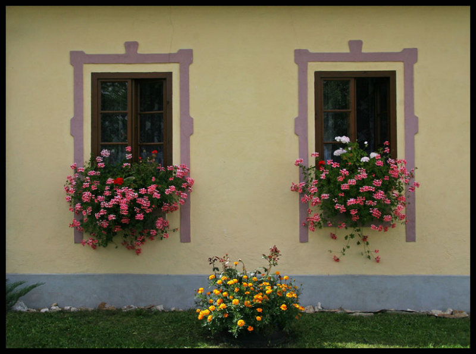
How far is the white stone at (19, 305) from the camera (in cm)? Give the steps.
Opposite edges: (12, 307), (28, 307)
True size ≈ 18.9 cm
Apparent size = 28 - 12 = 16 px
Focal length ≈ 500 px
Depth = focal length · true size / apparent size = 500 · 18.9 / 16 = 590.6 cm
